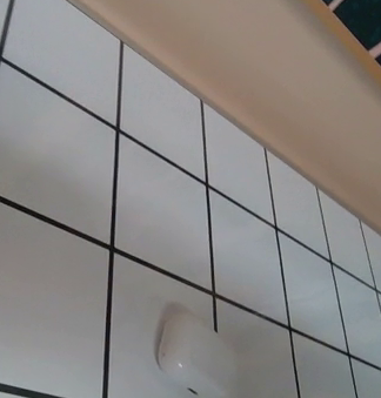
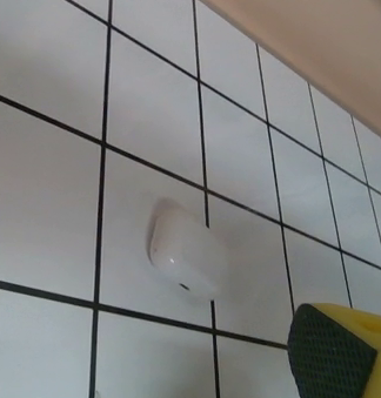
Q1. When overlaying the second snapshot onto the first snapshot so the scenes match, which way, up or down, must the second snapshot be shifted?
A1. down

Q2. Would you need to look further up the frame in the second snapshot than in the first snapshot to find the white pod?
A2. yes

